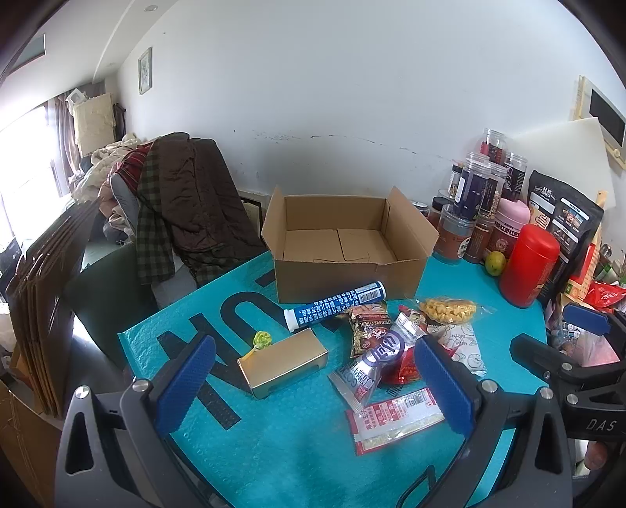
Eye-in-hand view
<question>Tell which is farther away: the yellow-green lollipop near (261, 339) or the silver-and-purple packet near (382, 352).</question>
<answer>The yellow-green lollipop is more distant.</answer>
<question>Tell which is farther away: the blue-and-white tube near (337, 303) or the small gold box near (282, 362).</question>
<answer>The blue-and-white tube is more distant.</answer>
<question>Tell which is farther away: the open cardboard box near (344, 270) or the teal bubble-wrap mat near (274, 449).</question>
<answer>The open cardboard box is more distant.</answer>
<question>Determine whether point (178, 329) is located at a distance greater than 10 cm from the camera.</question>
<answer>yes</answer>
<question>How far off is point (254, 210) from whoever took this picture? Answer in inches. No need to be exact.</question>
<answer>The depth is 40 in.</answer>
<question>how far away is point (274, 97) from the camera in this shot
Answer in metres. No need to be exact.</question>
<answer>It's 0.71 m away.</answer>
